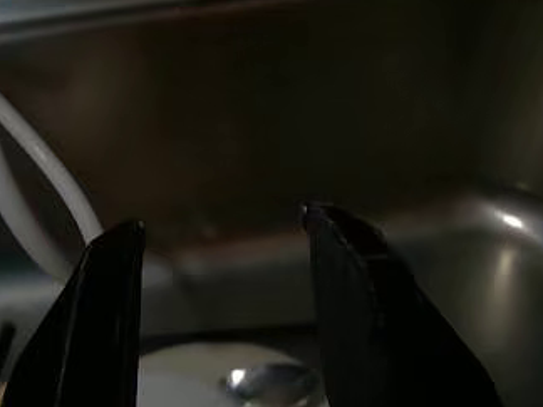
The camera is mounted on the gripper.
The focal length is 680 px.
[INFO] more remote of the spot at [265, 41] and the spot at [515, 196]: spot at [515, 196]
[INFO] more remote of the spot at [528, 327] and the spot at [377, 9]: spot at [528, 327]
[INFO] distance from camera to the spot at [522, 67] (cm): 38.7
[INFO] estimated 3D distance, the spot at [522, 67] to the spot at [377, 9] (cm): 10.1
[INFO] the spot at [530, 136] camera range (cm): 41.7
[INFO] true distance the spot at [495, 82] to the spot at [515, 196] (cm): 8.4
[INFO] distance camera to the spot at [495, 82] (cm): 39.3
[INFO] point-to-point distance the spot at [530, 136]–the spot at [528, 327] (cm): 11.0
